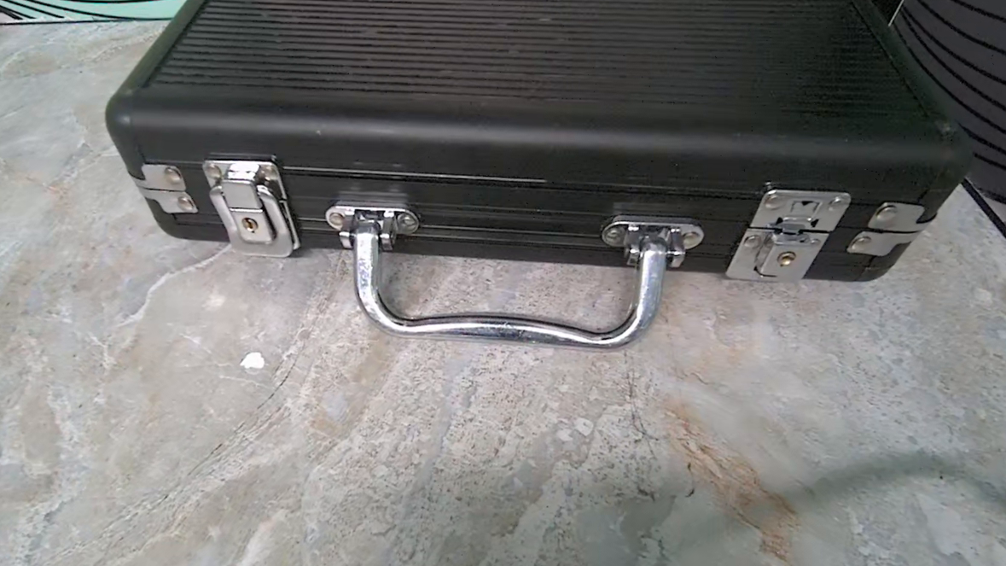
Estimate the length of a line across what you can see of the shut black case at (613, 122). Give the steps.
Actual size ≈ 30.0 cm
Opposite edges: (106, 117), (958, 127)
Size in pixels = √((958 − 106)² + (127 − 117)²) = 852 px
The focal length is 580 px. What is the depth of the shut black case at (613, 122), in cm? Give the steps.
Distance from the camera = focal length × actual size / size in pixels = 580 × 30.0 / 852 = 20.4 cm
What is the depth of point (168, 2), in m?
0.414
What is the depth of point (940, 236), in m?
0.260
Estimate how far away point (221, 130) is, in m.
0.209
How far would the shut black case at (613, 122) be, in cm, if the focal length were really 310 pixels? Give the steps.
Distance from the camera = focal length × actual size / size in pixels = 310 × 30.0 / 852 = 10.9 cm
